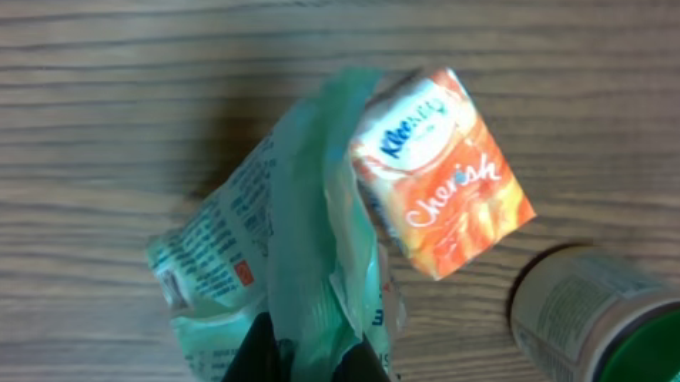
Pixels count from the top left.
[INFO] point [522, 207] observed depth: 0.193 metres
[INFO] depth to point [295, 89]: 0.189 metres
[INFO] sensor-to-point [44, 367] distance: 0.202 metres
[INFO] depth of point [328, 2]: 0.183 metres
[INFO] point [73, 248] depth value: 0.190 metres
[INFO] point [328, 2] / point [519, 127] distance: 0.102 metres
